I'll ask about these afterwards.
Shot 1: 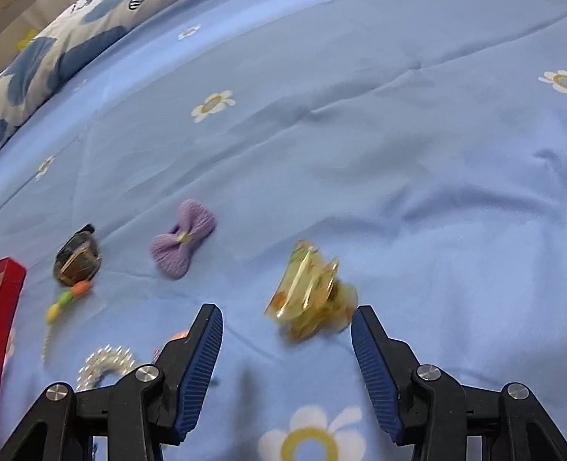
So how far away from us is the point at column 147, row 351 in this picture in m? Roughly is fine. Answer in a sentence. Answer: From where the picture was taken, the point at column 147, row 351 is about 0.17 metres away.
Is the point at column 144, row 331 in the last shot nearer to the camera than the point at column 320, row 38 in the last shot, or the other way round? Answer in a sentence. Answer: Between the point at column 144, row 331 in the last shot and the point at column 320, row 38 in the last shot, the nearer to the camera turns out to be the point at column 144, row 331 in the last shot.
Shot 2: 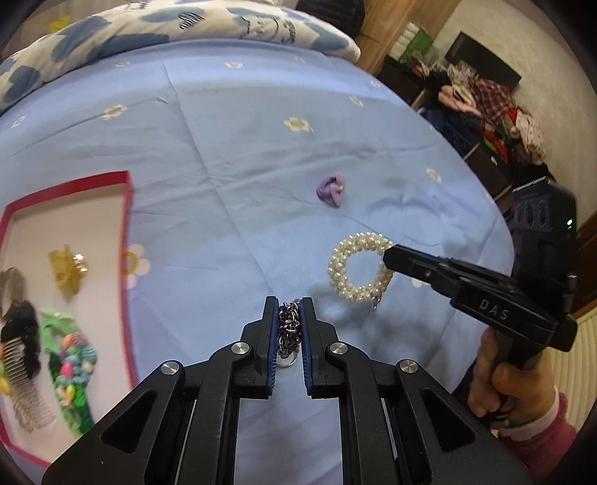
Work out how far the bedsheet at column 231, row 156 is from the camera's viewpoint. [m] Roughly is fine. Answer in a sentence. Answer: Looking through the camera, the bedsheet at column 231, row 156 is about 0.28 metres away.
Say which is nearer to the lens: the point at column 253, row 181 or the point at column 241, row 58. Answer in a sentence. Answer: Of the point at column 253, row 181 and the point at column 241, row 58, the one in front from the camera's view is the point at column 253, row 181.
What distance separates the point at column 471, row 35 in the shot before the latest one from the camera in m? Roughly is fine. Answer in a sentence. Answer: Looking through the camera, the point at column 471, row 35 in the shot before the latest one is about 0.24 metres away.
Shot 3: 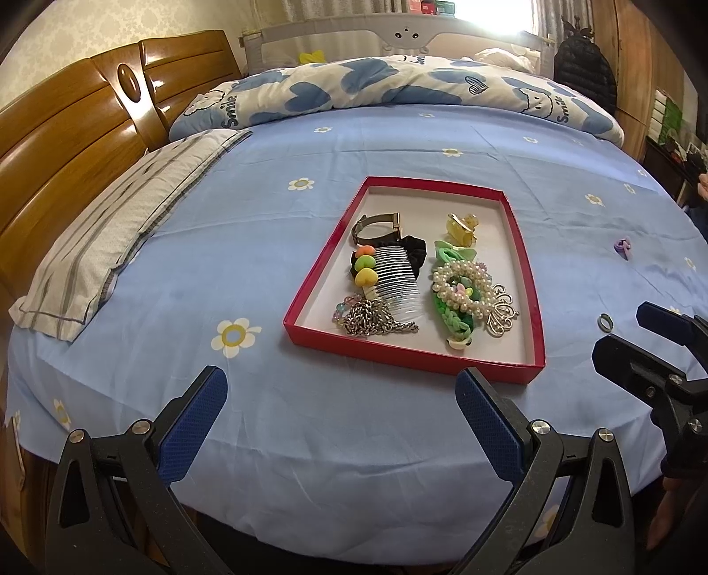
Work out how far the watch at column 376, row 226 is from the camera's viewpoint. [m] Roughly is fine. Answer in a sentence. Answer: The watch at column 376, row 226 lies at roughly 0.34 metres from the camera.
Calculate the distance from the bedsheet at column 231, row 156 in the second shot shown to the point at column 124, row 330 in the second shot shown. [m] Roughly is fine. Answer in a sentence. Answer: The distance from the bedsheet at column 231, row 156 in the second shot shown to the point at column 124, row 330 in the second shot shown is 0.23 metres.
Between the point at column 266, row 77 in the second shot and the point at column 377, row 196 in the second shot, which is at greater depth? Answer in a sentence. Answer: Of the pair the point at column 266, row 77 in the second shot and the point at column 377, row 196 in the second shot, the one farther out is the point at column 266, row 77 in the second shot.
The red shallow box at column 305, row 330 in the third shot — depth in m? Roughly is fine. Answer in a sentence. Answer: The camera is separated from the red shallow box at column 305, row 330 in the third shot by 0.21 metres.
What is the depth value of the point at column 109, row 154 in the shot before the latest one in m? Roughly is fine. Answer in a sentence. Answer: The camera is separated from the point at column 109, row 154 in the shot before the latest one by 0.22 metres.
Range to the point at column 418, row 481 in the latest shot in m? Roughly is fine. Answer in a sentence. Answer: Relative to the camera, the point at column 418, row 481 in the latest shot sits at a depth of 0.15 metres.
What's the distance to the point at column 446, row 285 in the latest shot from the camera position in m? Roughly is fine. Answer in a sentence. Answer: The image puts the point at column 446, row 285 in the latest shot at a depth of 0.22 metres.
